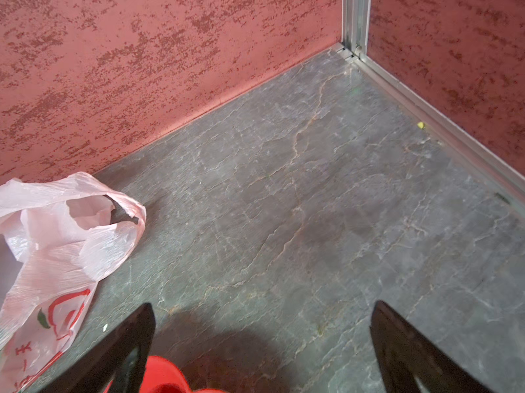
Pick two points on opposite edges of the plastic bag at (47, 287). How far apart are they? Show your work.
Actual size ≈ 21.0 cm
Opposite edges: (47, 182), (47, 368)
Size in pixels = 368 - 182 = 186 px
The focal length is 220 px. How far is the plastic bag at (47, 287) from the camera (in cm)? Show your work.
Depth = focal length × actual size / size in pixels = 220 × 21.0 / 186 = 24.8 cm
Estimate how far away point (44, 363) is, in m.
0.261
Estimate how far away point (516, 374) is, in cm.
15.5
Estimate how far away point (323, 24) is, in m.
0.398
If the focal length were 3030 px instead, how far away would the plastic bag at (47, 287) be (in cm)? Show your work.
Depth = focal length × actual size / size in pixels = 3030 × 21.0 / 186 = 342.1 cm
